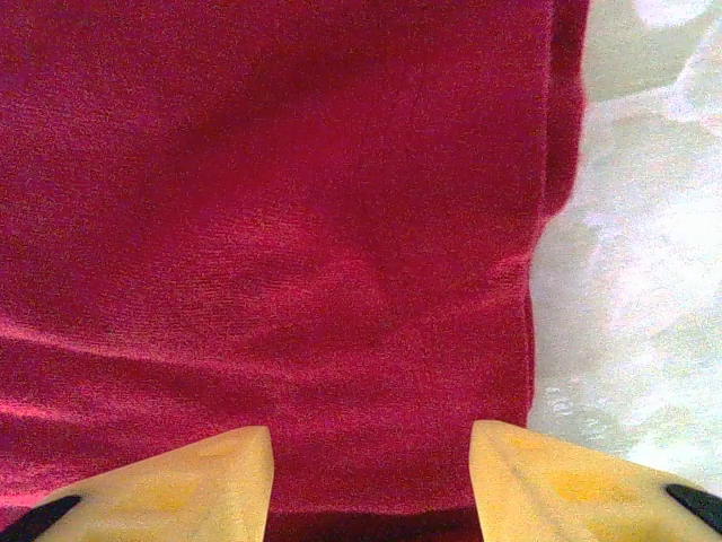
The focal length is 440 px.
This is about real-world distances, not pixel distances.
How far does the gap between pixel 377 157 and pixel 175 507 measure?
0.061 m

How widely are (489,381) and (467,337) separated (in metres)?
0.013

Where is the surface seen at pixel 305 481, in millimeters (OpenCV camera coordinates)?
(-14, 48, 101)

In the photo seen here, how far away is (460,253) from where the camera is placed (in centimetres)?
7.8

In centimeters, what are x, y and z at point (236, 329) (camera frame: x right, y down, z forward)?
(-2.4, 1.1, 8.3)

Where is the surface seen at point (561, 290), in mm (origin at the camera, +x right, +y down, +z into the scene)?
(42, 4, 94)

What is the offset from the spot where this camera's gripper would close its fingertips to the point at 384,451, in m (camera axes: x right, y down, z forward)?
(0.003, 0.004, 0.006)

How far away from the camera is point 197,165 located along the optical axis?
0.073 metres

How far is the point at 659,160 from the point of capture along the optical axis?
0.271 ft

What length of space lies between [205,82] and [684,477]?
0.498 feet

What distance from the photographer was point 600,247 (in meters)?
0.090

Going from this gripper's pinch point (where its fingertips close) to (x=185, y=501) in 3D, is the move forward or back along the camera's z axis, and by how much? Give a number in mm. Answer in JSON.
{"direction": "back", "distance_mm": 30}

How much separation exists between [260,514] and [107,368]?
43 millimetres

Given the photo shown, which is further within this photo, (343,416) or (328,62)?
(343,416)

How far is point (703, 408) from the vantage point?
0.360ft

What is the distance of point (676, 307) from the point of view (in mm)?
97

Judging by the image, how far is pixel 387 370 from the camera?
8.9 cm

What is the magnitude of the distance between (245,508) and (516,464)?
0.152ft

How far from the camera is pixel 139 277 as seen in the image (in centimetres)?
7.9

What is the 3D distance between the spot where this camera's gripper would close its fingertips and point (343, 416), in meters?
0.008

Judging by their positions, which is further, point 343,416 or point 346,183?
point 343,416

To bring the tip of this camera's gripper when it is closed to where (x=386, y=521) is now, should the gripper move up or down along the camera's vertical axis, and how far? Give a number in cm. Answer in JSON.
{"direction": "down", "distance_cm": 2.4}

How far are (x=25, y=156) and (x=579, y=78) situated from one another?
0.309ft

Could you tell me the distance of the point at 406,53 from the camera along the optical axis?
0.220 ft
